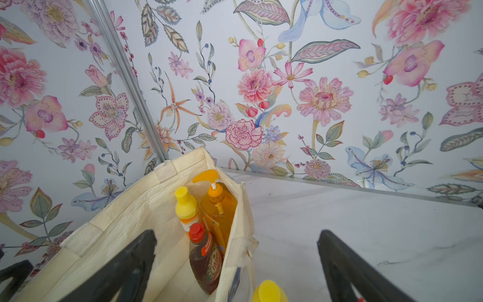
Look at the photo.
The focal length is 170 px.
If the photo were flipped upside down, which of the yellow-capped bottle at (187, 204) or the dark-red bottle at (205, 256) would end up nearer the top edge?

the dark-red bottle

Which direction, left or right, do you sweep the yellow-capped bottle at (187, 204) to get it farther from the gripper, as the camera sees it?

left

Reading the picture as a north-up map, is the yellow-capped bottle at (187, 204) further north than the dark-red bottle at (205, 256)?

yes

